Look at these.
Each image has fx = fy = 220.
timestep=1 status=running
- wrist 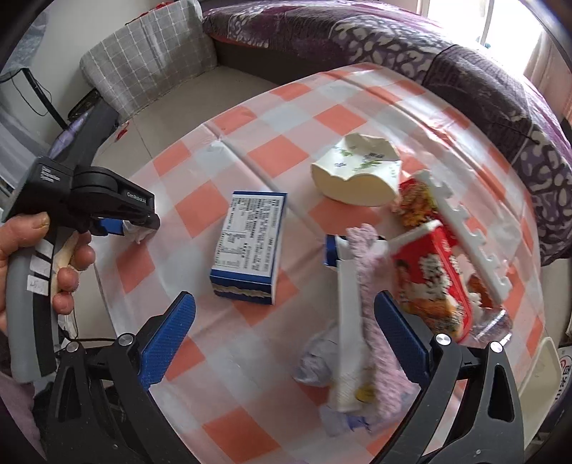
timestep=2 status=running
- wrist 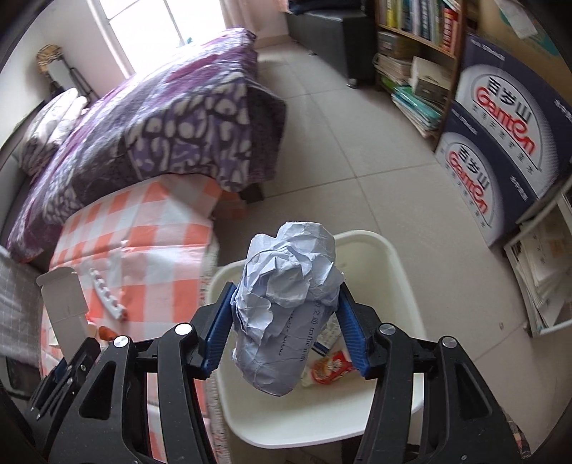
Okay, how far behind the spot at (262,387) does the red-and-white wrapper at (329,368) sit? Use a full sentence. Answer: Measured from the camera, the red-and-white wrapper at (329,368) sits behind the spot at (262,387) by 26.3 cm.
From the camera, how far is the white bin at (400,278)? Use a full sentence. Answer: Measured from the camera, the white bin at (400,278) is 21.2 cm away.
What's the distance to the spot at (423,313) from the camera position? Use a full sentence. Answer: Seen from the camera, the spot at (423,313) lies at a depth of 40.8 cm.
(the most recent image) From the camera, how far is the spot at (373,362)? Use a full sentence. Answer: The distance from the camera to the spot at (373,362) comes out to 6.3 cm.
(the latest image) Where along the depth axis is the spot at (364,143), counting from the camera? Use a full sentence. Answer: The spot at (364,143) is at a depth of 67.8 cm.
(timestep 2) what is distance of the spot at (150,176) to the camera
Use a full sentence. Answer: The camera is separated from the spot at (150,176) by 41.0 cm.
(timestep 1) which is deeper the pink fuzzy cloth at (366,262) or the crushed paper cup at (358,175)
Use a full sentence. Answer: In terms of distance to the camera, between the pink fuzzy cloth at (366,262) and the crushed paper cup at (358,175) the larger belongs to the crushed paper cup.
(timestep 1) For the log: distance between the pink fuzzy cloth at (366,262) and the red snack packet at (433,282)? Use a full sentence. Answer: distance from the pink fuzzy cloth at (366,262) to the red snack packet at (433,282) is roughly 5.0 cm
